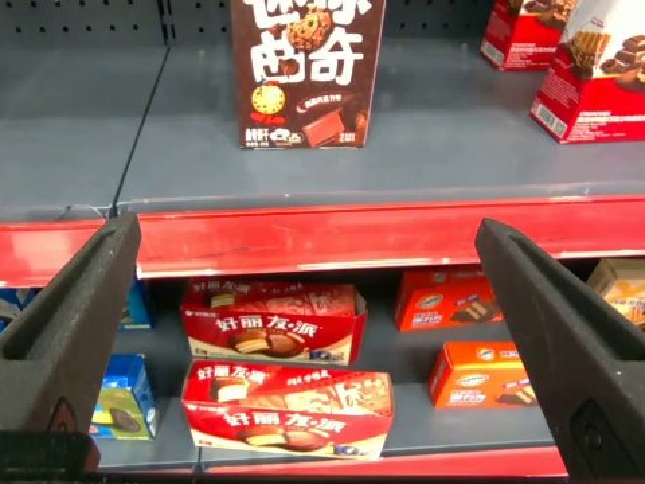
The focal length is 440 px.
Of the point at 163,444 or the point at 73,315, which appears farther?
the point at 163,444

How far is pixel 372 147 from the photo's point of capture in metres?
0.326

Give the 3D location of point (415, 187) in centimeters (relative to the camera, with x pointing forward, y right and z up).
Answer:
(28.8, 5.9, 3.5)

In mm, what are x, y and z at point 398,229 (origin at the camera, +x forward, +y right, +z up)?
(287, 47, 8)

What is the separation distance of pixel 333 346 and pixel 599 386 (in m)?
0.573

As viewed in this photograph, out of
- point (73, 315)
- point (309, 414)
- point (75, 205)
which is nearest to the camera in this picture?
point (73, 315)

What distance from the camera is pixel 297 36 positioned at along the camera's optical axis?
269 mm

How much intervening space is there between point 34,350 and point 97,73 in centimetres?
42.7

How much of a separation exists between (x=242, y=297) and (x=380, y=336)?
23.8cm

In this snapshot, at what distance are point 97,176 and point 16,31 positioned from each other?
311 mm

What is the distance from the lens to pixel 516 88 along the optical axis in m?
0.417

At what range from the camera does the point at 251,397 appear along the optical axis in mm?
506

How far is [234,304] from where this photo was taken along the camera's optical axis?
600 millimetres

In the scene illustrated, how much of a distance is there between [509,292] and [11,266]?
285 millimetres

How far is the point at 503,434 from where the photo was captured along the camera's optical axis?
2.001 feet

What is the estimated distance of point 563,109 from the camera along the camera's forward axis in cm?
33.6

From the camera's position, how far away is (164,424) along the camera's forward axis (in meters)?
0.585

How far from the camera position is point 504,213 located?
0.959 feet

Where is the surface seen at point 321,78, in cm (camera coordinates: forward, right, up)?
(28.8, -0.1, 10.6)

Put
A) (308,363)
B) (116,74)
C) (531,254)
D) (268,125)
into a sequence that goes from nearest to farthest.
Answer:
(531,254), (268,125), (116,74), (308,363)

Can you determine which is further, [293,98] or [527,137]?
[527,137]

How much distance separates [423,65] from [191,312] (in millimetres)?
417

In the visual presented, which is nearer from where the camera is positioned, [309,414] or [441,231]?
[441,231]
